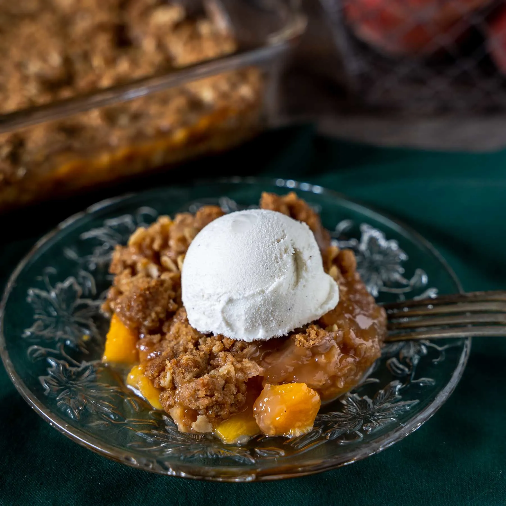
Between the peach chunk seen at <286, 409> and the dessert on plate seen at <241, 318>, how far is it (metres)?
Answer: roughly 0.039 m
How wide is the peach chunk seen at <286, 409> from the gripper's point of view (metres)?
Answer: Maybe 0.024 m.
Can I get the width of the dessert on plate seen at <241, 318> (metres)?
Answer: About 0.107 m across.
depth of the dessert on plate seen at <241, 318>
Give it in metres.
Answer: The camera is 0.338 m from the dessert on plate seen at <241, 318>.
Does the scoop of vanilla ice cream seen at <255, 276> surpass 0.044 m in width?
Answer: yep
